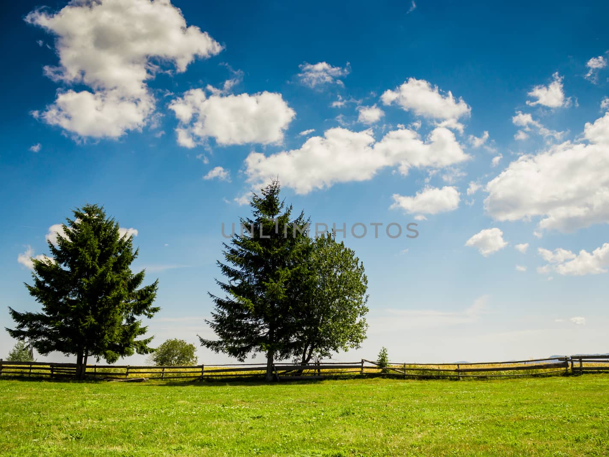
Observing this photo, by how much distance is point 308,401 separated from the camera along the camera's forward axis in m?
18.9

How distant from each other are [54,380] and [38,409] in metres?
21.3

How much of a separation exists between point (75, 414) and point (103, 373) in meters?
23.8

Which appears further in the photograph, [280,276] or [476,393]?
[280,276]

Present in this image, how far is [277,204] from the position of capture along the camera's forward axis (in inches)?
1429

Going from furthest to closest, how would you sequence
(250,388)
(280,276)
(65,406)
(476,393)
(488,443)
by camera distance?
(280,276)
(250,388)
(476,393)
(65,406)
(488,443)

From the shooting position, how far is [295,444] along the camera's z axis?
10718mm

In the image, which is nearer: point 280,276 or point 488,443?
point 488,443

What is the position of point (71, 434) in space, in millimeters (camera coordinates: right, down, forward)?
(-7021, 6251, 11776)

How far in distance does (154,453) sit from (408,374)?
26731 mm

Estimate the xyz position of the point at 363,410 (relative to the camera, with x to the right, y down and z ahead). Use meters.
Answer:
(2.45, 7.49, 15.56)

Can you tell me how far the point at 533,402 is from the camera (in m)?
16.3

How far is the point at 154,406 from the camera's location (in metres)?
16.9

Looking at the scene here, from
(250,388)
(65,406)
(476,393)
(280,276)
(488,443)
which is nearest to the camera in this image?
(488,443)

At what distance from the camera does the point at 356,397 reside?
67.0ft

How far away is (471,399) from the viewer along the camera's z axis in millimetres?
18043

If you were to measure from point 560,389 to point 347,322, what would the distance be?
16662mm

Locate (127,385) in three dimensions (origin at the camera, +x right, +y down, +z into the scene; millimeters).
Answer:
(-13549, 12114, 29789)

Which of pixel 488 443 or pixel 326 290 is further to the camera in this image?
pixel 326 290

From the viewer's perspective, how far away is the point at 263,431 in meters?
12.1

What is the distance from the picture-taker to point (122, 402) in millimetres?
17971

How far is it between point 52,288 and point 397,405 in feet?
103

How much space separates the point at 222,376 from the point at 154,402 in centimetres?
1681
